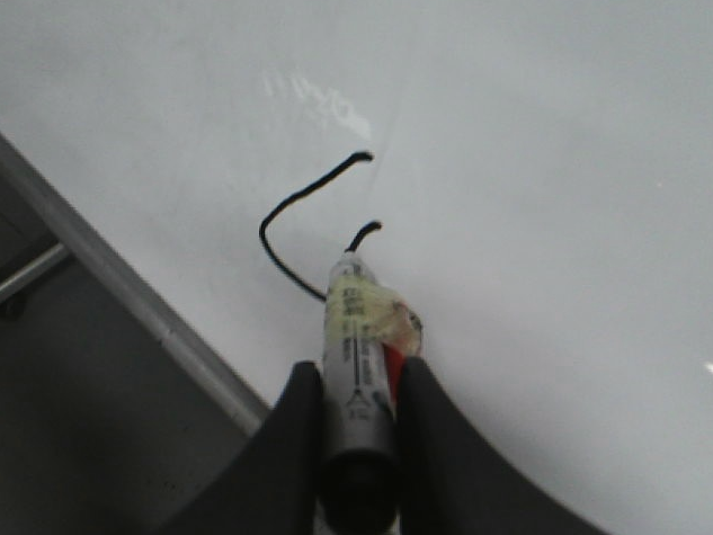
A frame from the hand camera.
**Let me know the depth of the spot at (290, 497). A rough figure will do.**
about 69 mm

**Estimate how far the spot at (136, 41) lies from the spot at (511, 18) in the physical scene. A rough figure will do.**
about 174 mm

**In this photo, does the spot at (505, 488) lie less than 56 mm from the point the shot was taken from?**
no

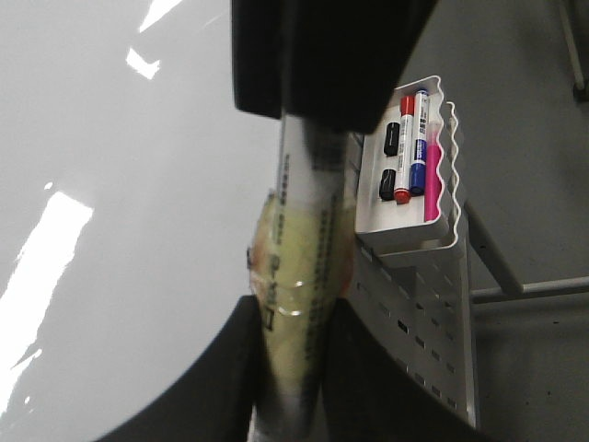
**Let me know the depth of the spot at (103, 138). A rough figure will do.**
about 291 mm

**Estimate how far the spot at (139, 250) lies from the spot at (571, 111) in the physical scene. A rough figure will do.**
about 1466 mm

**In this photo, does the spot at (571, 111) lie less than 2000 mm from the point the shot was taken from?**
yes

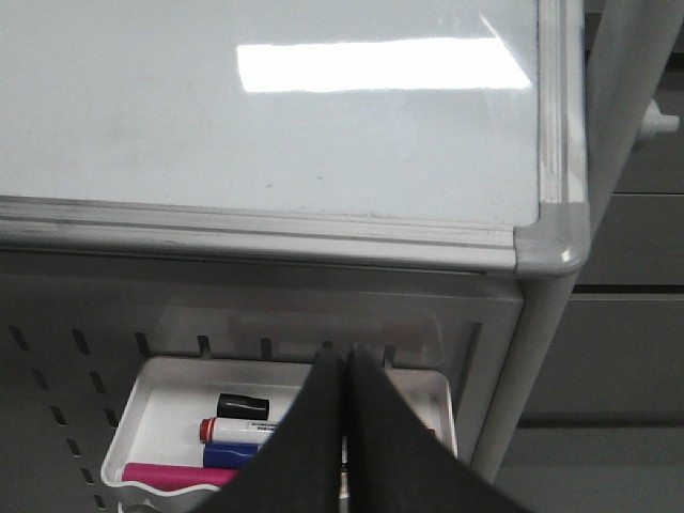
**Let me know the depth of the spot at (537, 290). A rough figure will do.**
about 271 mm

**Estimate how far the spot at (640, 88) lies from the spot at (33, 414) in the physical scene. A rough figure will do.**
about 432 mm

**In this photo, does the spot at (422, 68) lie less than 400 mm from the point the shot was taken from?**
yes

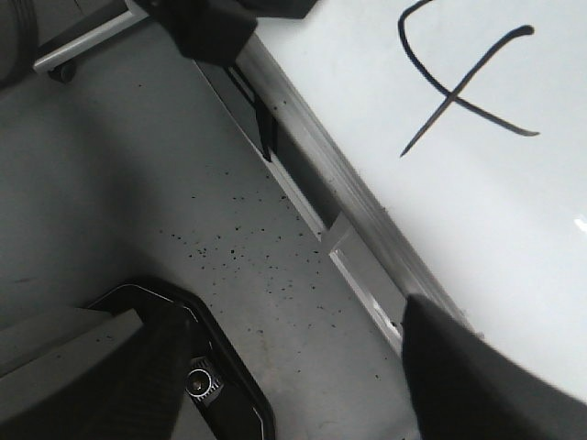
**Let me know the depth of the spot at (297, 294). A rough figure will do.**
about 1021 mm

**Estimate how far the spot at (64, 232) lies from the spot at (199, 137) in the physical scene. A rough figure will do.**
about 395 mm

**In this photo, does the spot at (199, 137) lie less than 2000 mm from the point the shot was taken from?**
yes

